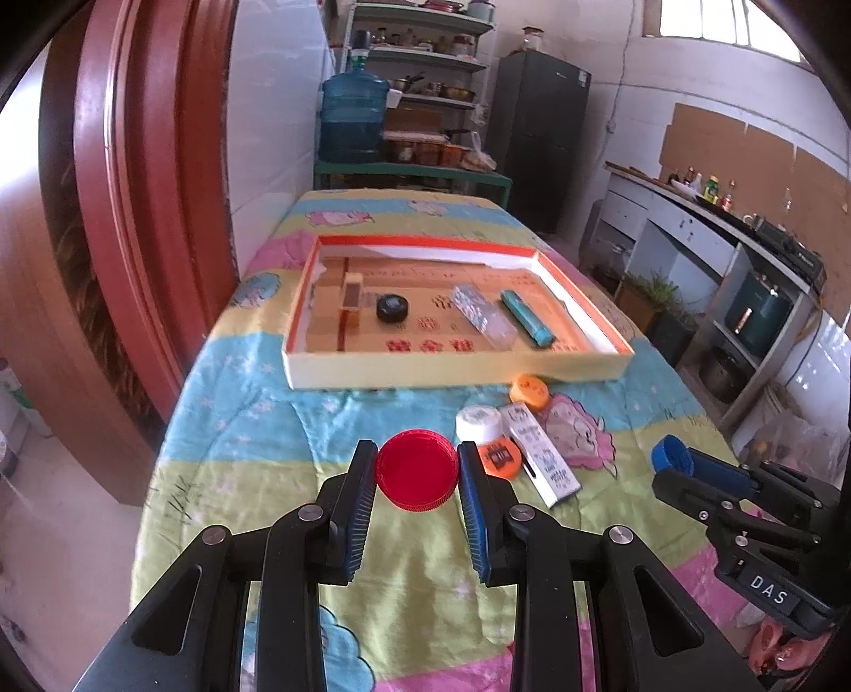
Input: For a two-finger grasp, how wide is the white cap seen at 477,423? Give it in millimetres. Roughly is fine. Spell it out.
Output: twenty-nine millimetres
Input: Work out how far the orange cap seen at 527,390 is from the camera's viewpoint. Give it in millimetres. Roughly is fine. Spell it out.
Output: two hundred thirty-seven millimetres
